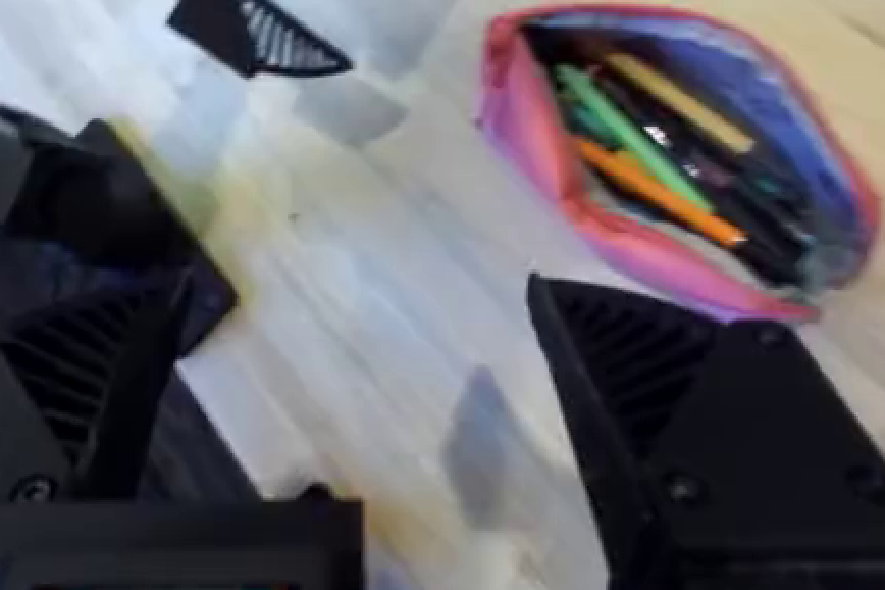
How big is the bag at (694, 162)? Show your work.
True size ≈ 19.1 cm
Opposite edges: (541, 9), (822, 291)
Size in pixels = √((822 − 541)² + (291 − 9)²) = 398 px
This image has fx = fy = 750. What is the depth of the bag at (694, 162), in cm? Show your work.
Depth = focal length × true size / size in pixels = 750 × 19.1 / 398 = 36.0 cm
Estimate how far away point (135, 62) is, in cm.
59.9
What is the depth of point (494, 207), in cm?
46.5
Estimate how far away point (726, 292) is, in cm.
33.6
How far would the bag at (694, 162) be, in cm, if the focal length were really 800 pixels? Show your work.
Depth = focal length × true size / size in pixels = 800 × 19.1 / 398 = 38.4 cm
